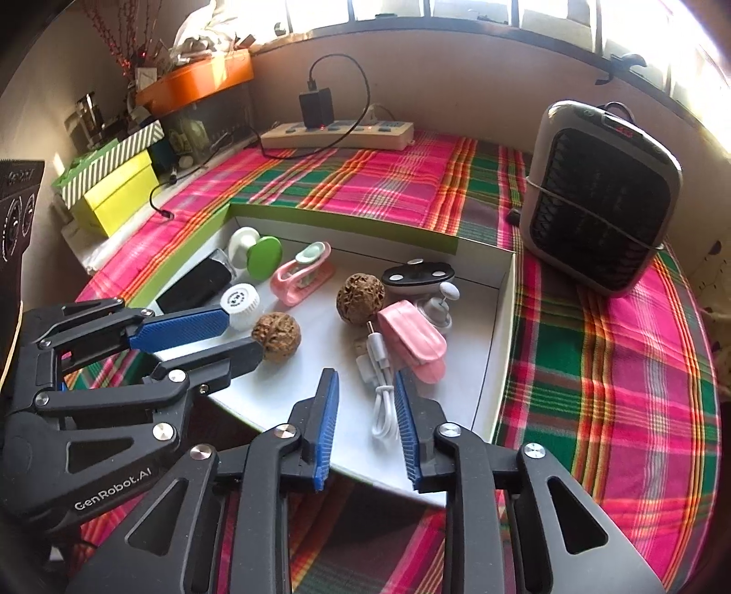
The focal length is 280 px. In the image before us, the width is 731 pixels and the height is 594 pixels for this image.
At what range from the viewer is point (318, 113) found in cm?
36.6

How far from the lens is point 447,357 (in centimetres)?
15.5

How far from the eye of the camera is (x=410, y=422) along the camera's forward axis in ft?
0.28

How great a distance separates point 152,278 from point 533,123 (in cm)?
53.0

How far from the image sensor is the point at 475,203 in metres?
0.25

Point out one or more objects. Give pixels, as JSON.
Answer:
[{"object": "coiled white cable", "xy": [381, 393]}, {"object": "orange shelf", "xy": [197, 80]}]

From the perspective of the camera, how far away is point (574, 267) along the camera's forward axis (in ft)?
0.55

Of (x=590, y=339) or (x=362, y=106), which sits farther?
(x=362, y=106)

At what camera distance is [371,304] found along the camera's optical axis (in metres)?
0.15

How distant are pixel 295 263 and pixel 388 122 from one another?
1.089 feet

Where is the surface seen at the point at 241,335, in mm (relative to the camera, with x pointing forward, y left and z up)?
(176, 82, -20)

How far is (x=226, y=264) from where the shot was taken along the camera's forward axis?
19.1cm

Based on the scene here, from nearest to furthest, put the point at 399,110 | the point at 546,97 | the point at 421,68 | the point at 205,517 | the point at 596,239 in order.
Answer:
the point at 205,517 < the point at 596,239 < the point at 546,97 < the point at 421,68 < the point at 399,110

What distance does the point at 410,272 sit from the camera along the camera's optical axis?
0.17 metres

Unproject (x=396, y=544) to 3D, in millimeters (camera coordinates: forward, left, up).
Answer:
(97, -15, -112)

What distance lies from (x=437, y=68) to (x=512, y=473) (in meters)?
0.51

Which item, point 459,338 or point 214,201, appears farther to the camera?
point 214,201

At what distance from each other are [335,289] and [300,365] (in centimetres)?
6.0
